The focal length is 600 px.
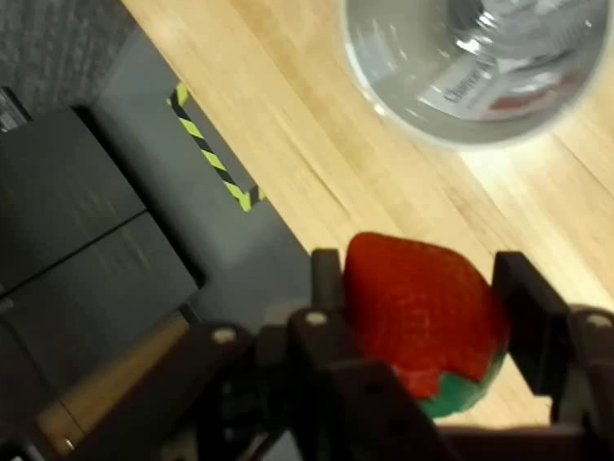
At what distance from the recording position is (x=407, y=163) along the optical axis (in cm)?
39.4

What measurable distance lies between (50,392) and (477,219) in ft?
6.897

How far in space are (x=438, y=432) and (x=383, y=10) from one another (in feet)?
0.642

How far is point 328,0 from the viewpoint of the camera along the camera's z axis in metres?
0.372

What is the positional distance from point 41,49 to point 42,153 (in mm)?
422

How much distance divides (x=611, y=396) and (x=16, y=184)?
2.466 meters

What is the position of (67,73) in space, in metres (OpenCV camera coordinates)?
(-0.962, -0.630, 2.395)

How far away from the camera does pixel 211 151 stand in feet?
7.430

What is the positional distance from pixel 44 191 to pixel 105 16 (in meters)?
0.722

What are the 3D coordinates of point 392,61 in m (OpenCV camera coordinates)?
(0.036, -0.070, 0.246)

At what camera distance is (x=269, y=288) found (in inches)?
97.62

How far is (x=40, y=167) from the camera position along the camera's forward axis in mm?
2359

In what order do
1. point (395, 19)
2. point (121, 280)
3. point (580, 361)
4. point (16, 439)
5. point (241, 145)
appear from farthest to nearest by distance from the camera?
point (121, 280) → point (16, 439) → point (241, 145) → point (395, 19) → point (580, 361)

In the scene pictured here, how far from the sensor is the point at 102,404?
7.719ft

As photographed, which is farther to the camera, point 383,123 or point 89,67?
point 89,67

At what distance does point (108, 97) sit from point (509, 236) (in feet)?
7.856

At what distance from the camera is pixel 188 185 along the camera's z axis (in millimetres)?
2474

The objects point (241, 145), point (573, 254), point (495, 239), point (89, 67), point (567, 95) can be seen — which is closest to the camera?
point (567, 95)

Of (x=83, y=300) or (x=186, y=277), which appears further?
(x=186, y=277)

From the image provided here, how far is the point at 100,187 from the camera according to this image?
2511 millimetres

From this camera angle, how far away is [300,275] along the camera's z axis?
2320 mm

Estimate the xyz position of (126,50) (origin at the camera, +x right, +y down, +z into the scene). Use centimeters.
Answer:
(-69.0, -68.6, 227.6)

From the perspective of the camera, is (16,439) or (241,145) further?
(16,439)
